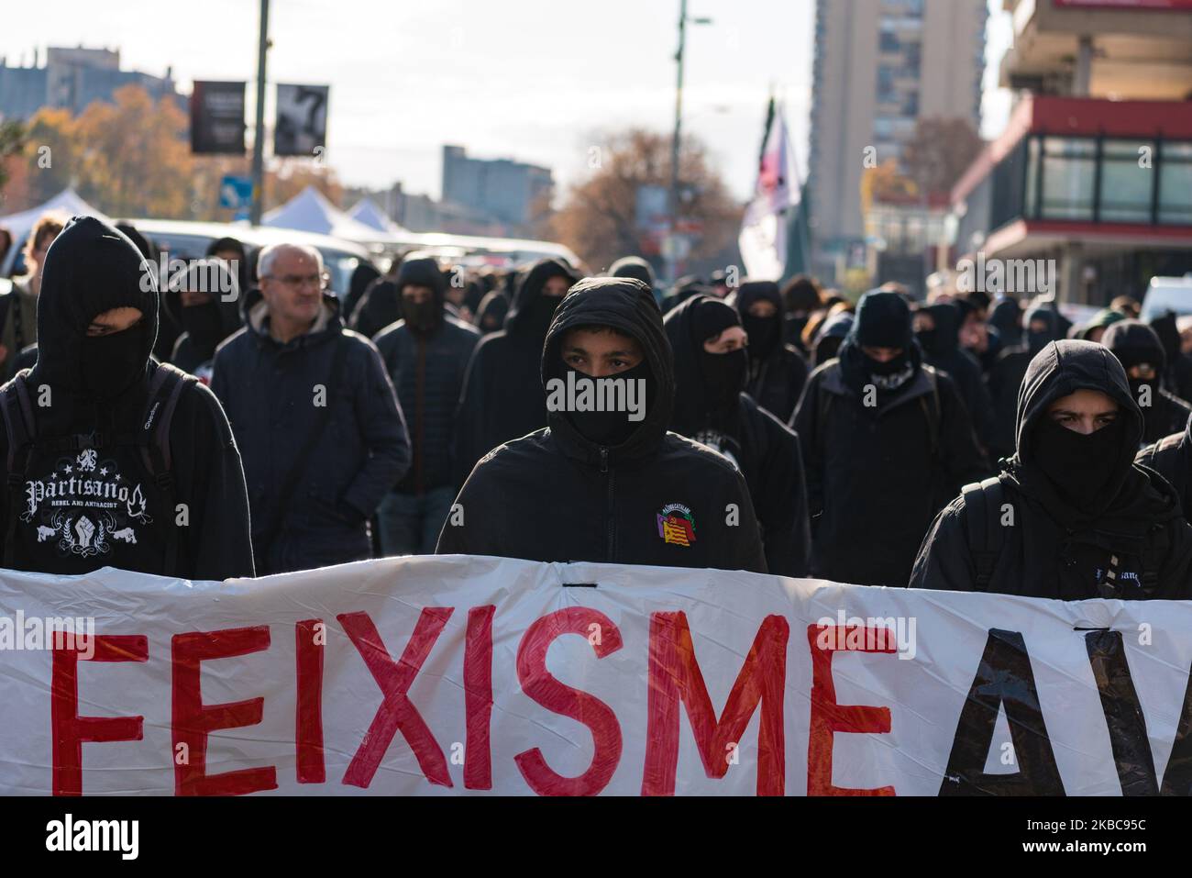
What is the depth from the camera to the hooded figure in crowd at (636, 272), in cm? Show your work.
Opposite edges: (607, 269), (656, 290)
Physical size parallel to the image plane ≈ 28.9 cm
Apparent size = sqrt((656 - 607)^2 + (290 - 269)^2) = 53 px
Focal length ≈ 1770 px
Depth = focal length * physical size / apparent size = 1770 * 28.9 / 53 = 965.2 cm
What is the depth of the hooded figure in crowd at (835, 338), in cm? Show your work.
Opposite edges: (846, 310), (814, 366)
Physical size parallel to the image plane ≈ 35.5 cm
Apparent size = sqrt((846 - 814)^2 + (366 - 310)^2) = 64 px
Depth = focal length * physical size / apparent size = 1770 * 35.5 / 64 = 981.8 cm
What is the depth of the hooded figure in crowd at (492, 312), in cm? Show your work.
Opposite edges: (499, 291), (483, 334)
Physical size parallel to the image plane ≈ 36.9 cm
Apparent size = sqrt((499 - 483)^2 + (334 - 291)^2) = 46 px
Depth = focal length * physical size / apparent size = 1770 * 36.9 / 46 = 1419.8 cm
